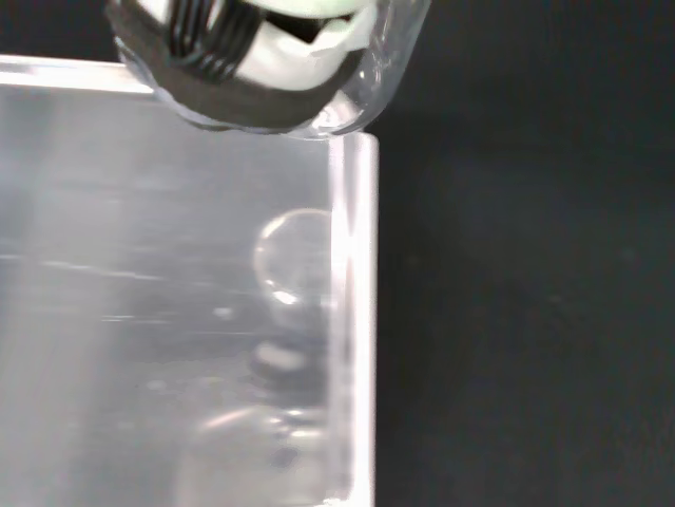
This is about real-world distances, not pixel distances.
Prompt: How distant is the point at (583,177) from the point at (500,35)? Tell me briefly.
Response: My estimate is 96 millimetres.

Prompt: How distant is the point at (83,421) from the point at (497,149)? Tell me briefly.
Response: My estimate is 232 millimetres.

Prompt: How distant is the point at (100,380) from the point at (444,190)? Tell me briefly.
Response: My estimate is 181 millimetres.

Prompt: what depth is the point at (497,149) at
Tell me briefly.
Response: It's about 332 millimetres away.

Prompt: More than 540 millimetres between the camera and the point at (100,380)?
Response: nope

Prompt: Is the point at (83,421) further back in the scene than the point at (444,190)?
Response: nope

Prompt: Depth-wise, the point at (189,294) or the point at (500,35): which comes first? Tell me briefly.
Response: The point at (189,294) is nearer.

Prompt: what is distance of the point at (583,177) to the camera
Tell me briefly.
Response: Around 329 millimetres.

